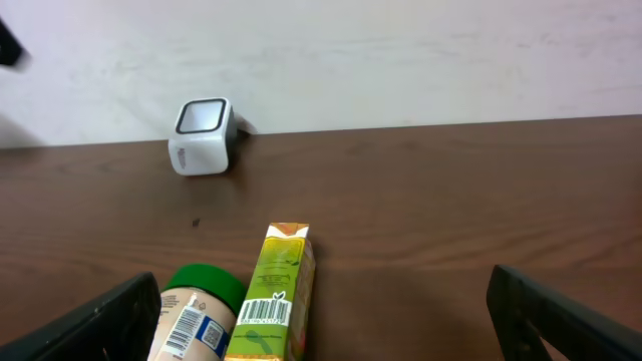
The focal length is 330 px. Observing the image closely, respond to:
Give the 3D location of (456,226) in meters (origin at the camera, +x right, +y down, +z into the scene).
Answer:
(0.153, 0.052, 0.358)

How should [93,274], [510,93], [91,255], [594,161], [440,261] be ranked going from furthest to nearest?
[510,93] > [594,161] > [91,255] > [93,274] > [440,261]

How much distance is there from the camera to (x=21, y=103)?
634 millimetres

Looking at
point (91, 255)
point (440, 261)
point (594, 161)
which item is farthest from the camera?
point (594, 161)

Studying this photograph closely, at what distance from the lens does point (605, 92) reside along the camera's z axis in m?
0.546

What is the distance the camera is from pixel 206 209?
0.429m

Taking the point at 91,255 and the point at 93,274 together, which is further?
the point at 91,255

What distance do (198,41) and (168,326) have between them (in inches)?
19.23

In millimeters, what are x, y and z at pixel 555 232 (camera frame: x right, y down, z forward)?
(248, 55, 337)

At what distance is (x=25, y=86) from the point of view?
615 mm

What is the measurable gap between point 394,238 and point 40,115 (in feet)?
2.386

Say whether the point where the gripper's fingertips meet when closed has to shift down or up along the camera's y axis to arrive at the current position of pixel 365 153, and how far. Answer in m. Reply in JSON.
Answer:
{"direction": "up", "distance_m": 0.075}

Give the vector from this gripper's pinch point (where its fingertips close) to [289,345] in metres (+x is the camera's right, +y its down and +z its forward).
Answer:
(-0.018, 0.070, 0.110)

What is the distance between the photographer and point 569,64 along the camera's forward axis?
0.527m

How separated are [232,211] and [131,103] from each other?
1.197 ft

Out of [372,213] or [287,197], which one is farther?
[287,197]

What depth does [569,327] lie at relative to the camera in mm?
65

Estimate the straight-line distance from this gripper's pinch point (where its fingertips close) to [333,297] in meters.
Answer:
0.209

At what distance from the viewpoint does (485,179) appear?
0.432m

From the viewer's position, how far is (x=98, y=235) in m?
0.400

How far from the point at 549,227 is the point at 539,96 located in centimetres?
31.7

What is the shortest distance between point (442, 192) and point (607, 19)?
0.391 metres

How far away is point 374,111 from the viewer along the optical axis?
59.2 cm

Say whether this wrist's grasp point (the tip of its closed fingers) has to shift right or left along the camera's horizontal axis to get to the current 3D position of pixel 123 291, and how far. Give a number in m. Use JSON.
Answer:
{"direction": "left", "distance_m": 0.048}

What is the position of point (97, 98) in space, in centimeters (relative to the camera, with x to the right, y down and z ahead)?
(-42.1, -15.4, 61.7)

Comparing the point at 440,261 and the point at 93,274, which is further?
the point at 93,274
